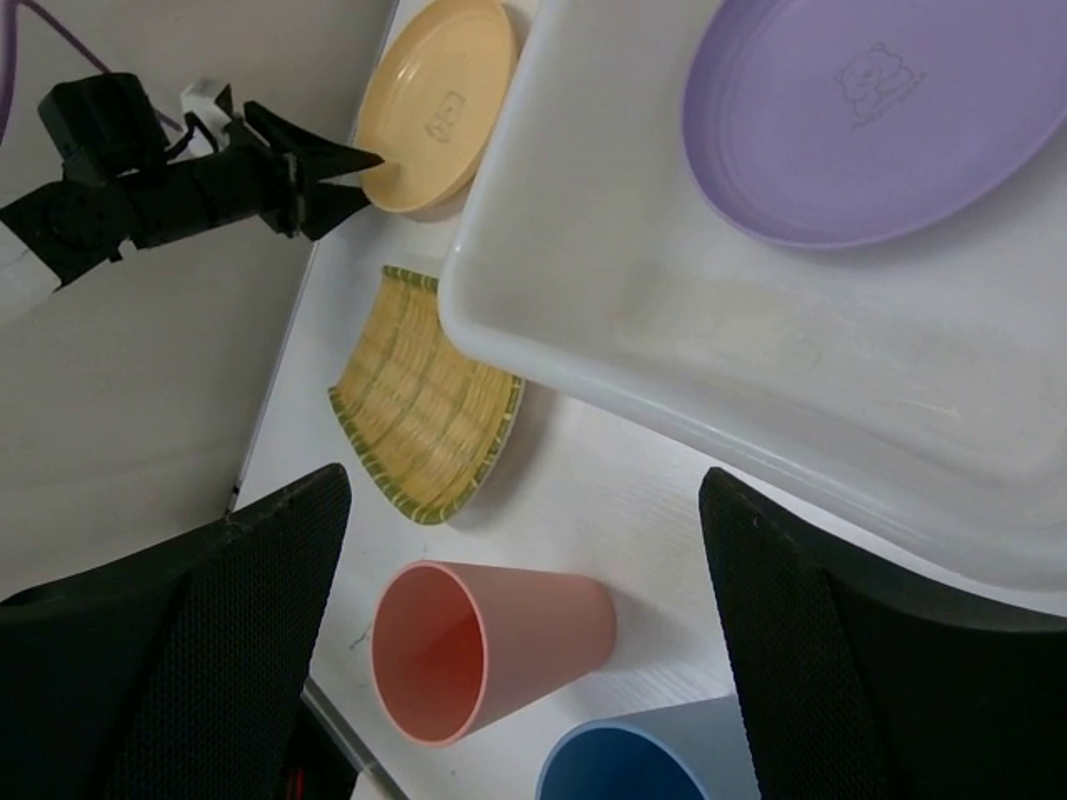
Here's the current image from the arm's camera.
Q1. To give the blue cup at (684, 750) more sideways clearance from the red cup at (469, 675), which way should the blue cup at (684, 750) be slid in the image, left or right?
A1. Right.

Q2. To push the red cup at (469, 675) away from the blue cup at (684, 750), which side of the red cup at (469, 675) does my hand go on, left or right, from the camera's view?
A2. Right.

Q3. If depth is the z coordinate along the optical axis, pointing away from the lens, is the depth of the red cup at (469, 675) lower than that of the blue cup at (684, 750)?
A3. No.

